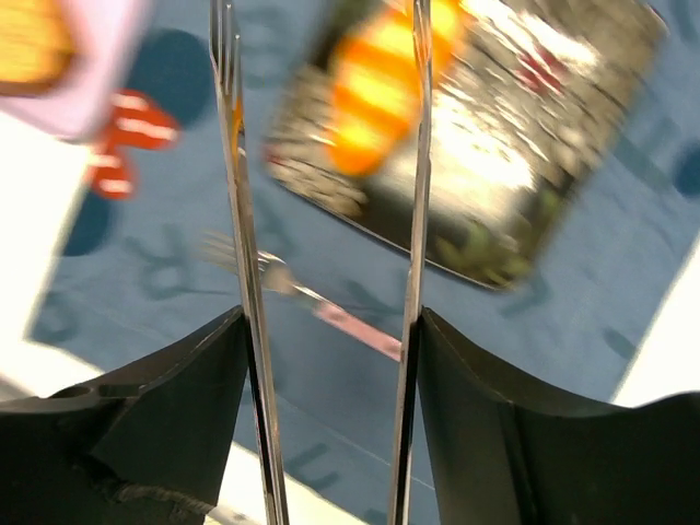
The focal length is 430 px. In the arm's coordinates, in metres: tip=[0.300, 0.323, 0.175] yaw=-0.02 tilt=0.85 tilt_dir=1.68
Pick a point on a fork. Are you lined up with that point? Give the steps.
Fork: at (278, 279)
Spot straight below the gripper: (373, 283)
Error right in the image ≈ -0.070 m
Error up in the image ≈ 0.002 m
Image right, in the arm's axes = (cos(yaw), sin(yaw)) = (cos(-0.02), sin(-0.02)) = (1.000, -0.020)
Image up, in the arm's axes = (-sin(yaw), cos(yaw)) = (0.020, 1.000)
Move = error right × image right + error up × image up = -0.070 × (1.000, -0.020) + 0.002 × (0.020, 1.000) = (-0.070, 0.003) m
Target = tip + move = (0.300, 0.323) + (-0.070, 0.003) = (0.230, 0.326) m
Length of the move = √((-0.070)² + 0.003²) = 0.070 m
Lined up (within 0.02 m)? 0.070 ≥ 0.02, so no
